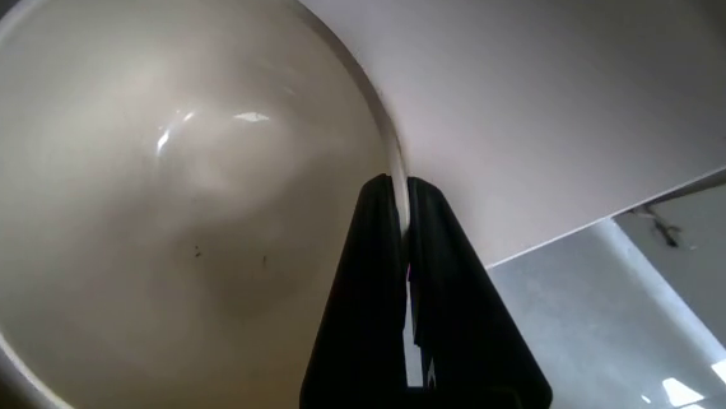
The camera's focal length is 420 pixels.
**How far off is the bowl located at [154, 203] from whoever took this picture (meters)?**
0.177 meters

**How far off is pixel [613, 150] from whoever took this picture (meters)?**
0.156 meters

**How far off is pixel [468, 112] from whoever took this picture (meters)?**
0.178 meters

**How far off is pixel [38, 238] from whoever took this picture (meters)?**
0.155 meters

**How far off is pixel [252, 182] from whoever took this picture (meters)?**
0.178 meters

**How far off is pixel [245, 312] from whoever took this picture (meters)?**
0.173 meters

